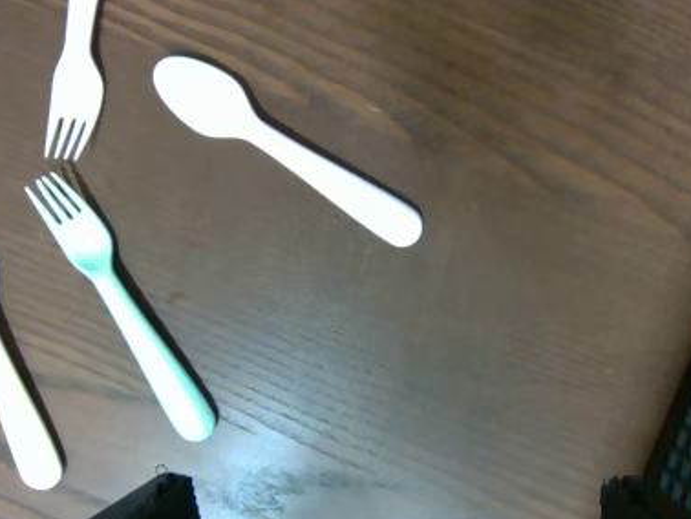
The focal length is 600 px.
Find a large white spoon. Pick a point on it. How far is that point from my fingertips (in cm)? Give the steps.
Where the fingertips would meet: at (387, 507), depth ≈ 9.5 cm
Large white spoon: at (200, 92), depth ≈ 31.2 cm
Ahead = object depth - fingertip depth = 31.2 - 9.5 = 21.7 cm
Right of the fingertips ≈ -10.1 cm
Down from the fingertips ≈ -14.2 cm
Total distance = √(ahead² + right² + down²) = √(21.7² + (-10.1)² + (-14.2)²) = 27.8 cm
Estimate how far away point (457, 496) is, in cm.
33.7
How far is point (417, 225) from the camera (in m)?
0.321
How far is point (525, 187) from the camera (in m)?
0.325
